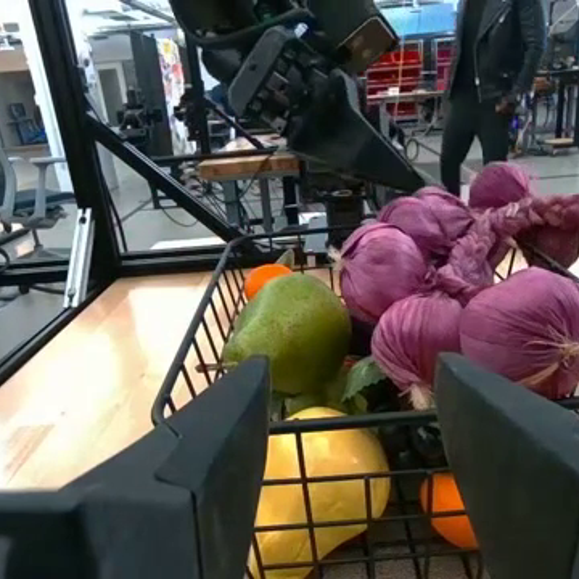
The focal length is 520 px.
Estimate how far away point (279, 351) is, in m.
0.30
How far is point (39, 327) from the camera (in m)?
0.66
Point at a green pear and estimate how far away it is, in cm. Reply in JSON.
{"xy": [291, 328], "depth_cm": 30.7}
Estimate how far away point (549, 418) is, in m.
0.07
